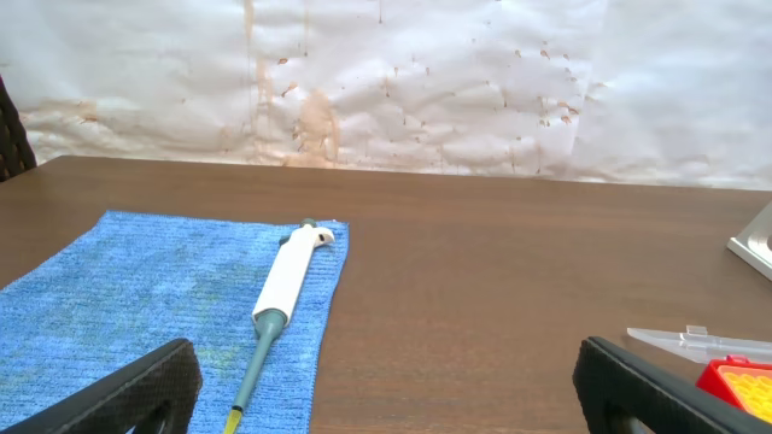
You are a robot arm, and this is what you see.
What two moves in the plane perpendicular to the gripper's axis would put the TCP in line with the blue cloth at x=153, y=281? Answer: 0.224 m left / 0.141 m down
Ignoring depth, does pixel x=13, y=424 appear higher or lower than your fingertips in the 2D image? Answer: lower
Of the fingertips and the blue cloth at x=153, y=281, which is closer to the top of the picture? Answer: the blue cloth at x=153, y=281
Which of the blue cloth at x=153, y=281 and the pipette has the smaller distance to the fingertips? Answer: pipette
